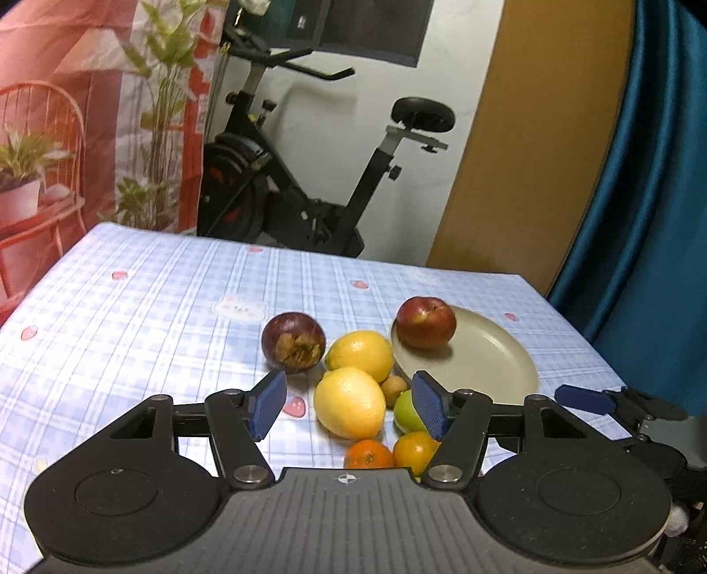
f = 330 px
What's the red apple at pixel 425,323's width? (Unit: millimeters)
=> Around 68 mm across.
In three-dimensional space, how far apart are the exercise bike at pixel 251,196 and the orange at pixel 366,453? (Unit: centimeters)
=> Roughly 111.2 cm.
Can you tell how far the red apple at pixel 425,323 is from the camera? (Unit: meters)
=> It's roughly 0.350 m from the lens.
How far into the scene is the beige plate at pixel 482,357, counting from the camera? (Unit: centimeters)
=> I'd say 39.0 cm.
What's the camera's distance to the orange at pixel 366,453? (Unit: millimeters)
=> Roughly 222 mm from the viewpoint.
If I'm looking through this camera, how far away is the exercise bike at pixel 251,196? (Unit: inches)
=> The depth is 45.3 in.
